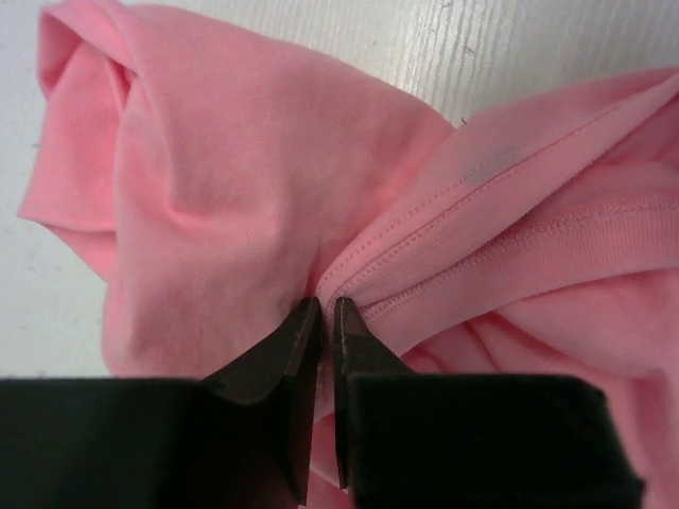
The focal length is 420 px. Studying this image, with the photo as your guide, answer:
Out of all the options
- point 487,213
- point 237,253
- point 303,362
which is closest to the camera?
point 303,362

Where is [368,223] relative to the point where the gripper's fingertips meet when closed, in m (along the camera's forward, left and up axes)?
(0.000, -0.015, 0.030)

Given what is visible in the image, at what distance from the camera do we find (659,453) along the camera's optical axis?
0.135 meters

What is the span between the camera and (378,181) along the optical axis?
14.9 cm

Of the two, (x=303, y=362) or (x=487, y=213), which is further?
(x=487, y=213)

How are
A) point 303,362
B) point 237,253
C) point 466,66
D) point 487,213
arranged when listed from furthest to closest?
point 466,66, point 237,253, point 487,213, point 303,362

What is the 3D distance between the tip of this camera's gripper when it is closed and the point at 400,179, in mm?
53

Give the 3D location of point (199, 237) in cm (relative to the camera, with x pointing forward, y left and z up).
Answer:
(14.3, 4.9, 0.8)

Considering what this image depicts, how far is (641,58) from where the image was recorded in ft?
0.490

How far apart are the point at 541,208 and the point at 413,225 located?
1.49 inches

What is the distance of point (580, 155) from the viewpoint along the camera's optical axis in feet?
0.372

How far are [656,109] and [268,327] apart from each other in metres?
0.136

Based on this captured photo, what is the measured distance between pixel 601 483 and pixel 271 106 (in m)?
0.137

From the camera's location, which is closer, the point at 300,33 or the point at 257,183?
the point at 257,183

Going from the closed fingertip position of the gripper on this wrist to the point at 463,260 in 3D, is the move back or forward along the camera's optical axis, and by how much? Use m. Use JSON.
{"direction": "back", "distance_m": 0.022}

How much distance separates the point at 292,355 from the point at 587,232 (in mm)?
90

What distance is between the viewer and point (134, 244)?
0.477 ft

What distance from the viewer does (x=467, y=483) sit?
29 millimetres

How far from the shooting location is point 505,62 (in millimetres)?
160

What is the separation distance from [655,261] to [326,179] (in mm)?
102

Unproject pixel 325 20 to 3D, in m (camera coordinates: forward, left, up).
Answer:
(0.175, 0.007, 0.102)

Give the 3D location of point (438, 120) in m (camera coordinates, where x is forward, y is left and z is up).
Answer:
(0.152, -0.036, 0.052)

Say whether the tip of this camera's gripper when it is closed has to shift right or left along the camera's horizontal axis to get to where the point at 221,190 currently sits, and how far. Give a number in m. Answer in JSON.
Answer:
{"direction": "left", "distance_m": 0.036}

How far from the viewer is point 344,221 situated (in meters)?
0.148

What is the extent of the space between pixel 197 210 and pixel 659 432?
0.170m

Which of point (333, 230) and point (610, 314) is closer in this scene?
point (610, 314)

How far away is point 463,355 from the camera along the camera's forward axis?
0.152 m
